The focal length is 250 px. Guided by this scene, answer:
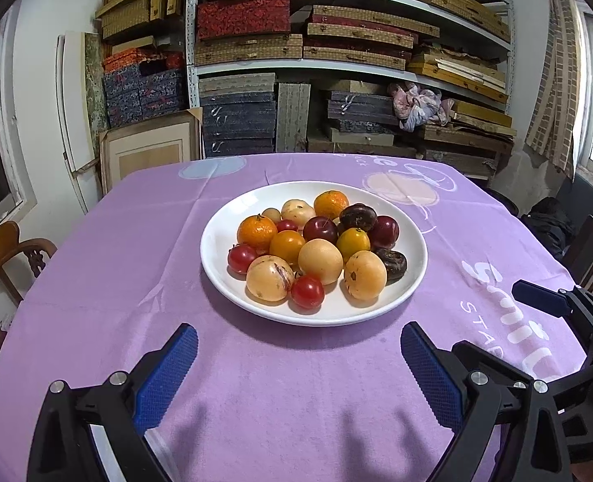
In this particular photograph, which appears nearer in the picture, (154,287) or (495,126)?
(154,287)

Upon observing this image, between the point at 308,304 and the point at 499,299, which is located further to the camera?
the point at 499,299

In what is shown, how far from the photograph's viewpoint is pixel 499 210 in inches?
17.38

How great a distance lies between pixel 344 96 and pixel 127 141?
1.177 m

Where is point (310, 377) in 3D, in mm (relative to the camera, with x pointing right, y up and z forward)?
(11, -110, 185)

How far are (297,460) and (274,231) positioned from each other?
0.224 metres

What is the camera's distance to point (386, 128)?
1224mm

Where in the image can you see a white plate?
(233, 224)

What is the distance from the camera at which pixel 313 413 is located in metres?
0.159

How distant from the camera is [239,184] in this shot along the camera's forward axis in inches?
18.88

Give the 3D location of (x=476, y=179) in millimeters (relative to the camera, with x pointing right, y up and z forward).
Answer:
(1152, 407, 1293)

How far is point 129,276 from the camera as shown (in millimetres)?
273

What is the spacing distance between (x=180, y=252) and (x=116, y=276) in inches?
3.88

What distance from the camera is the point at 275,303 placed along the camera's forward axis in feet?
0.768

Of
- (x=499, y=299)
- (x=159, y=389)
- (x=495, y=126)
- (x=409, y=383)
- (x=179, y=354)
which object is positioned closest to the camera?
(x=159, y=389)

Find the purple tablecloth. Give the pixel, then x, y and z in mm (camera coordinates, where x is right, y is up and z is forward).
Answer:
(134,261), at (-222, -26, 295)

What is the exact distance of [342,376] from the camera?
184 mm

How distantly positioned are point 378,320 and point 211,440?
186 millimetres

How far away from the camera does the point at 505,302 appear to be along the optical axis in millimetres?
237
